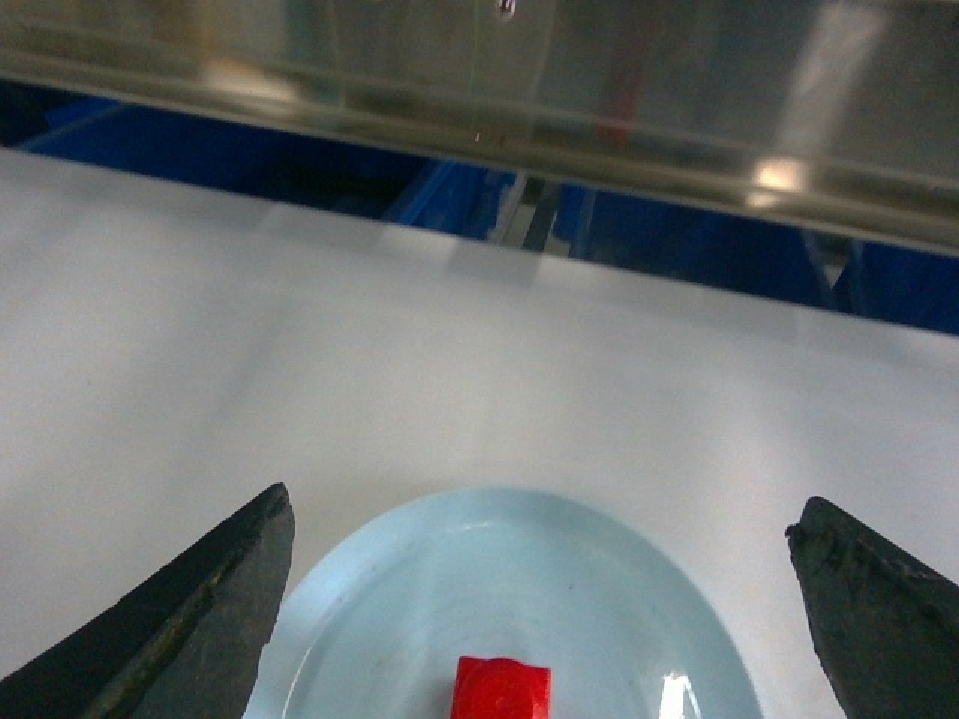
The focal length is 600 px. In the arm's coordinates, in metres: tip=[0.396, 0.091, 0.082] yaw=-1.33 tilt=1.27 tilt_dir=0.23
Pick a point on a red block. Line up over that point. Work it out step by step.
Red block: at (501, 688)
Where the gripper would land: (505, 679)
Offset right in the picture ≈ -0.001 m
Offset up in the picture ≈ -0.003 m
Picture right, in the arm's axes = (cos(yaw), sin(yaw)) = (cos(-1.33), sin(-1.33)) = (0.238, -0.971)
Picture up, in the arm's axes = (-sin(yaw), cos(yaw)) = (0.971, 0.238)
Move = offset right × picture right + offset up × picture up = -0.001 × (0.238, -0.971) + (-0.003) × (0.971, 0.238) = (-0.003, 0.000) m
New position = tip + move = (0.396, 0.091) + (-0.003, 0.000) = (0.393, 0.091) m
Length of the move = √((-0.003)² + 0.000²) = 0.003 m
Lined up to begin with (within 0.02 m)? 0.003 < 0.02, so yes
